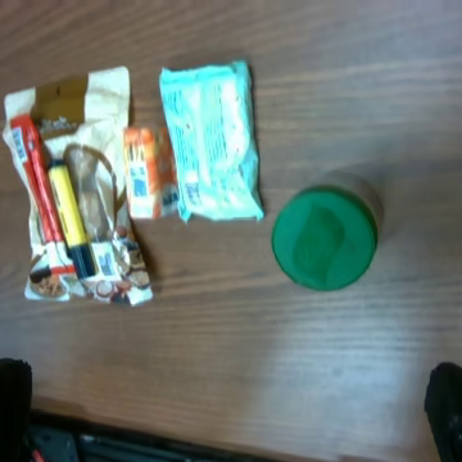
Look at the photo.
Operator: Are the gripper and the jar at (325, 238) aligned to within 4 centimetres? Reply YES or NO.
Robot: NO
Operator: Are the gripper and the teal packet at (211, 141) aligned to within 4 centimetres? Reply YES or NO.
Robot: YES
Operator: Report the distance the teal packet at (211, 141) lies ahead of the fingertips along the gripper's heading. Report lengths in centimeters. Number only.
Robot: 26.2
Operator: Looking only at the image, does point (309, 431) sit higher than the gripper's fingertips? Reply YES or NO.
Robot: NO
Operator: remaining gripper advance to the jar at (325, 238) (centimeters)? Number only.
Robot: 16.1
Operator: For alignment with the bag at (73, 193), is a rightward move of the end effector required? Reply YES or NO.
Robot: NO
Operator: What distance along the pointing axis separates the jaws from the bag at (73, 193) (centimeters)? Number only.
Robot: 30.0
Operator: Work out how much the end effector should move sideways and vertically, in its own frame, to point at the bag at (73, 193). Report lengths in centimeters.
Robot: left by 15.0 and down by 6.1
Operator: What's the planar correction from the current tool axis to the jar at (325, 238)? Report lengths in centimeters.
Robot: right by 5.8 and down by 4.1
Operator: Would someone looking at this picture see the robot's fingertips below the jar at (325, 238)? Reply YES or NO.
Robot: YES
